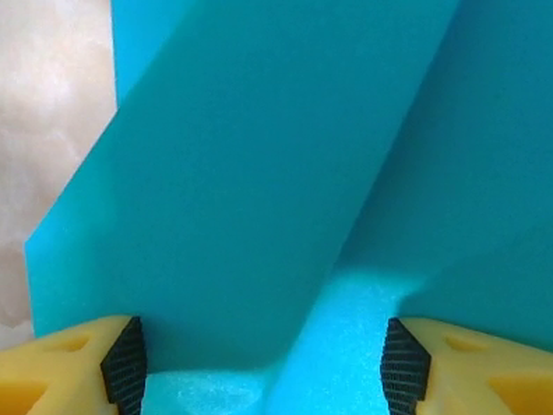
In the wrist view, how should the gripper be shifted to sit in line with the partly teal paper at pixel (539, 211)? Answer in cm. 3.5 cm right; 3.2 cm up
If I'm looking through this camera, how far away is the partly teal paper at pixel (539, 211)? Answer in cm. 7.2 cm
